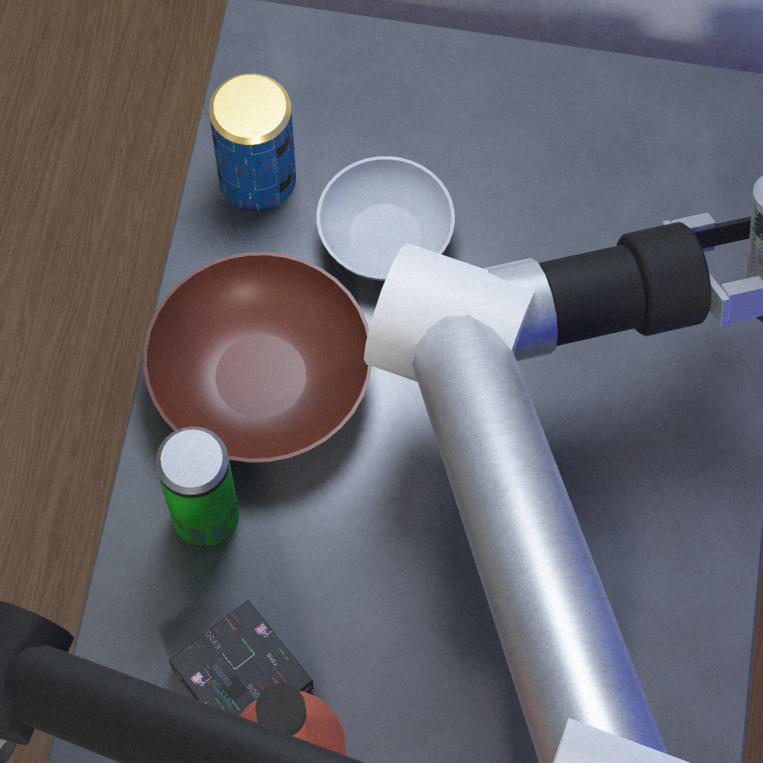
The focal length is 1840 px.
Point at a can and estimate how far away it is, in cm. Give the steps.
Location: (197, 486)
Edges: (164, 495), (232, 478)
Span in pixels = √((232 - 164)² + (495 - 478)²) = 70 px
True span ≈ 5.1 cm
Distance = focal length × true span / span in pixels = 1840 × 5.1 / 70 = 134.1 cm
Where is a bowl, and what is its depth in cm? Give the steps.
Location: (258, 355)
Edges: (161, 303), (356, 406)
Span in pixels = √((356 - 161)² + (406 - 303)²) = 221 px
True span ≈ 18.0 cm
Distance = focal length × true span / span in pixels = 1840 × 18.0 / 221 = 149.9 cm
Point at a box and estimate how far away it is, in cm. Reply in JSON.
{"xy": [237, 662], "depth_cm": 139.3}
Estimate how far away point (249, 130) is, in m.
1.462
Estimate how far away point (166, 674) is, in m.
1.416
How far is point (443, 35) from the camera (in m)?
1.642
